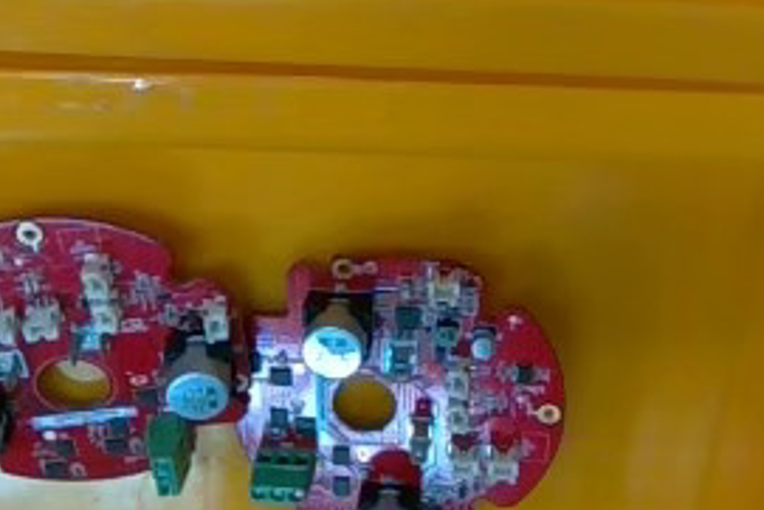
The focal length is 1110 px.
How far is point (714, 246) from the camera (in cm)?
29.7
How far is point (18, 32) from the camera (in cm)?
19.7
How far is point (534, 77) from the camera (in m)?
0.210
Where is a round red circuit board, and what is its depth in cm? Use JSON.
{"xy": [469, 404], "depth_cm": 29.6}
